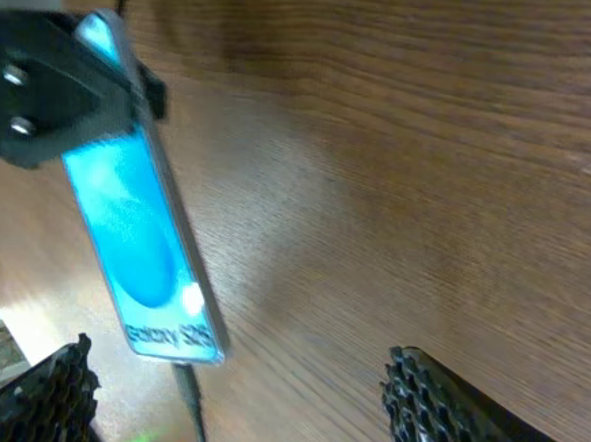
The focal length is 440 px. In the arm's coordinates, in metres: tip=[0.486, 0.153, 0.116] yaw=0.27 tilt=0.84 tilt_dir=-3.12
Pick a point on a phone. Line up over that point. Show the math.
Phone: at (123, 181)
Going straight down, the gripper lands at: (469, 245)
Error right in the picture ≈ -0.110 m
Error up in the picture ≈ 0.022 m
Picture right, in the arm's axes = (cos(yaw), sin(yaw)) = (cos(0.27), sin(0.27)) = (0.964, 0.267)
Picture up, in the arm's axes = (-sin(yaw), cos(yaw)) = (-0.267, 0.964)
Move = error right · picture right + error up · picture up = -0.110 · (0.964, 0.267) + 0.022 · (-0.267, 0.964) = (-0.112, -0.008) m
Target = tip + move = (0.486, 0.153) + (-0.112, -0.008) = (0.374, 0.145) m
Length of the move = √((-0.112)² + (-0.008)²) = 0.112 m
Already lined up (within 0.02 m)? 0.112 ≥ 0.02, so no
